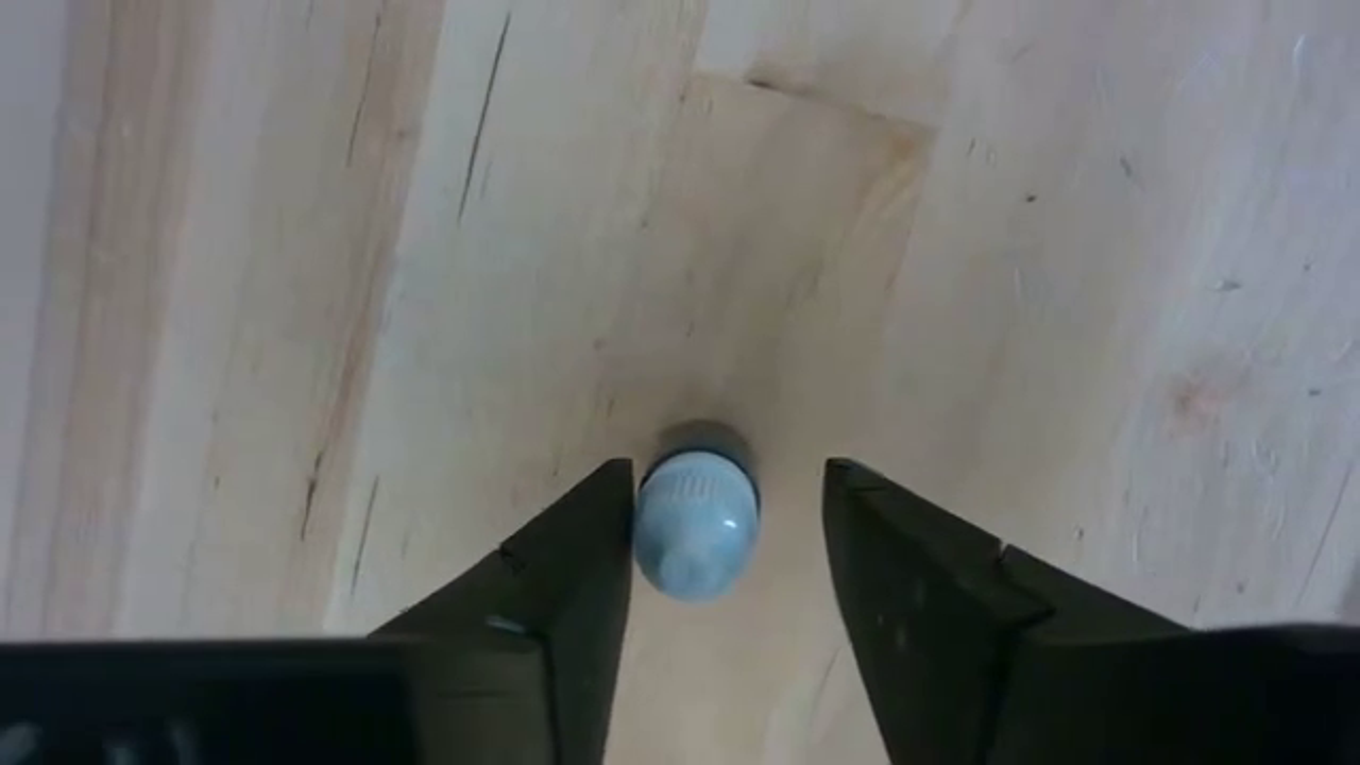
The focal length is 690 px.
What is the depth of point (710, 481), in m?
0.092
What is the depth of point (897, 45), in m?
0.116
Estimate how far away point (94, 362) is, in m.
0.136
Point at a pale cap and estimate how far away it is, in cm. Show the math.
Pixel: (695, 528)
Opposite edges: (697, 451), (697, 600)
Span in the image = 600 - 451 = 149 px
Physical span ≈ 2.0 cm
Distance from the camera = focal length × physical span / span in the image = 690 × 2.0 / 149 = 9.3 cm
